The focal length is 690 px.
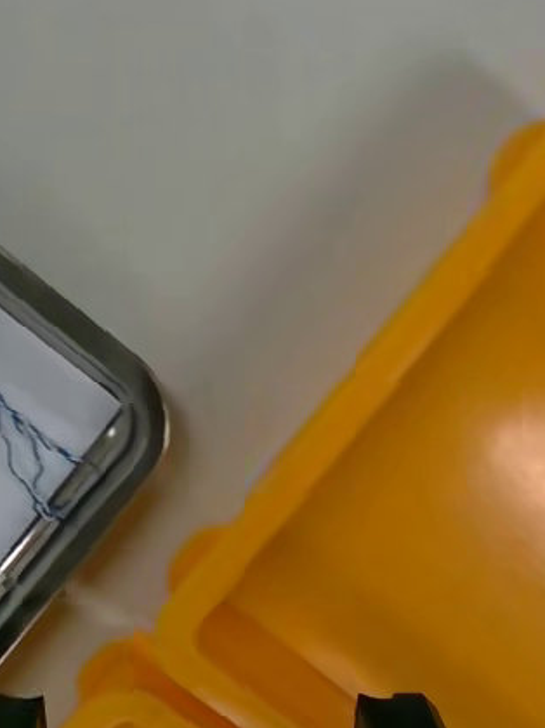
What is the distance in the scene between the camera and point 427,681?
35.1cm

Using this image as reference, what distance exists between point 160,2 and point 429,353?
0.206m

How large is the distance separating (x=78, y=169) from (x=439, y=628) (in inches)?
11.22

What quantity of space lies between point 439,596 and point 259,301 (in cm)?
17.3

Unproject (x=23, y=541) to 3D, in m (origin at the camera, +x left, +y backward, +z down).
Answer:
(0.119, -0.317, 0.085)

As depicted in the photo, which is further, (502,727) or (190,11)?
(502,727)

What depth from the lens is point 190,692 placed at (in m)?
0.268

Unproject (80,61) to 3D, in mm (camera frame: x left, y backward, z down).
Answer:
(88, -309, -138)

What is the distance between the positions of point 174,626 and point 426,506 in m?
0.142

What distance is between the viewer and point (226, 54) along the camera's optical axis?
31.9 cm

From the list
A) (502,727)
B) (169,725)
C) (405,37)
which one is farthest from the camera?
(502,727)

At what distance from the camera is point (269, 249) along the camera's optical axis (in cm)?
32.8

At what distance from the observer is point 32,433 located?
314 millimetres

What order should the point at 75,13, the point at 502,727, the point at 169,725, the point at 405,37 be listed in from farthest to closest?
the point at 502,727, the point at 405,37, the point at 75,13, the point at 169,725

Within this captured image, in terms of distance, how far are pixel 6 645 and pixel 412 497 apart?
20.3 centimetres

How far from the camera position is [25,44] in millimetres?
304

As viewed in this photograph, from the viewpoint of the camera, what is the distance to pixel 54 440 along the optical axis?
31.6 centimetres

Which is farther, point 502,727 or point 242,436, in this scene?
point 502,727

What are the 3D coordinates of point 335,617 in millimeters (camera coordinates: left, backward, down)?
(-31, -342, 126)

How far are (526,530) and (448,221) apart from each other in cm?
15.8

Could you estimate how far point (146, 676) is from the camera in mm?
295

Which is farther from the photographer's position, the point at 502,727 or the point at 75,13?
the point at 502,727

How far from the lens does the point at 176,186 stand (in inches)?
12.58
